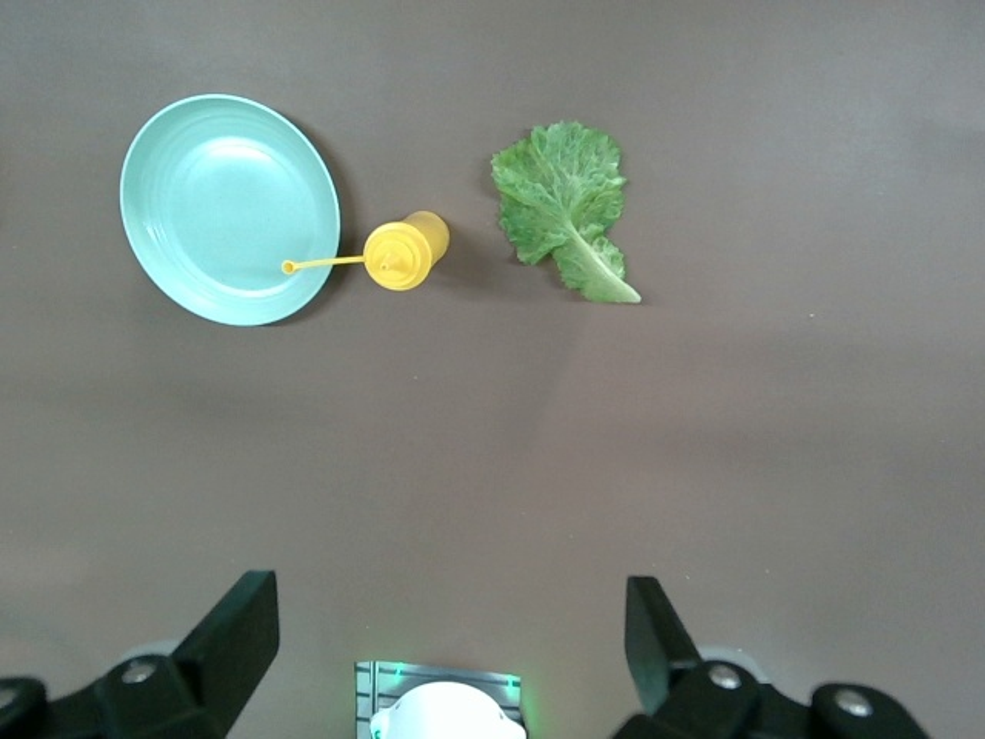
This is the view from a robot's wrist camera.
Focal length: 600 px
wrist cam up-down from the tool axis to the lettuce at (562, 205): Up by 16cm
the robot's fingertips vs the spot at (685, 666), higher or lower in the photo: Higher
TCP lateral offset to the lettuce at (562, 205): Right by 7cm
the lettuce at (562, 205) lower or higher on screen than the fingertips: Higher
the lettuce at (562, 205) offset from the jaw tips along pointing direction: 37cm
